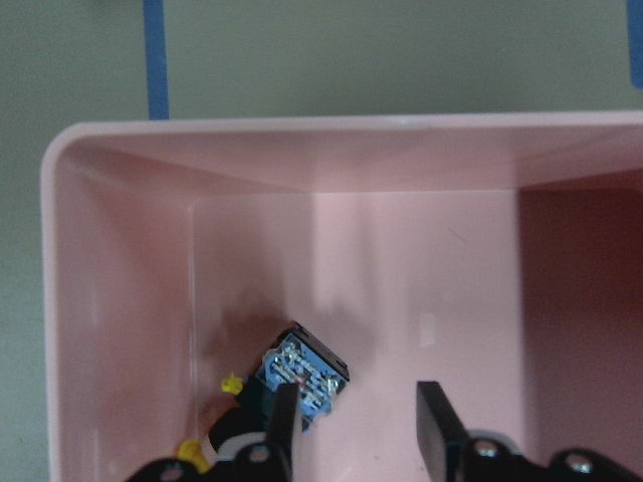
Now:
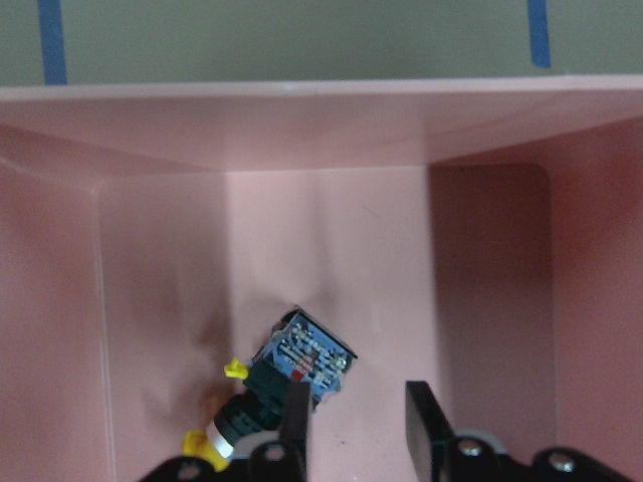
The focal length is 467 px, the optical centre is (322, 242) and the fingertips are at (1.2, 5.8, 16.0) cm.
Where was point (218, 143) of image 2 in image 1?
[309, 168]
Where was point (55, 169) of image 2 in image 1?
[156, 188]
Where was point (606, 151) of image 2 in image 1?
out of view
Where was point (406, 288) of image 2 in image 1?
[491, 312]
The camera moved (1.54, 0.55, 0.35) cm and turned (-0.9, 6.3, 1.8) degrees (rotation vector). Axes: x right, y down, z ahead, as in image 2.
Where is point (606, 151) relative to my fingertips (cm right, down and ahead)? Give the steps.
Same point in image 1: out of view, so can't triangulate
Depth ≈ 18.9 cm
Right of the camera = (x − centre x) × depth / focal length = (606 − 322) × 18.9 / 467 = 11.5 cm
Down from the camera = (y − centre y) × depth / focal length = (151 − 242) × 18.9 / 467 = -3.7 cm
Offset = (right, down, depth) − fingertips = (11.5, -3.7, 18.9) − (1.2, 5.8, 16.0) = (10.3, -9.5, 2.9) cm
Would closing now pinch that exact spot? no
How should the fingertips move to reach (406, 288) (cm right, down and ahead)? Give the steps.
Same point in image 1: (491, 312)
Lens distortion: small
Corrected for the turn = (491, 312) rotated by (0.9, -6.3, -1.8) degrees = (437, 298)
Parallax in x = 437 − 406 = 31 px
Pixels from centre = 437 − 322 = 115 px
Depth = (focal length × move right − pixels from centre × move ahead) / parallax = (467 × 1.54 − 115 × 0.35) / 31 = (719.18 − 40.25) / 31 = 678.93 / 31 = 21.9 cm
Right of the camera = (x − centre x) × depth / focal length = (406 − 322) × 21.9 / 467 = 3.9 cm
Down from the camera = (y − centre y) × depth / focal length = (288 − 242) × 21.9 / 467 = 2.2 cm
Offset = (right, down, depth) − fingertips = (3.9, 2.2, 21.9) − (1.2, 5.8, 16.0) = (2.7, -3.6, 5.9) cm
Would closing now pinch that exact spot? no
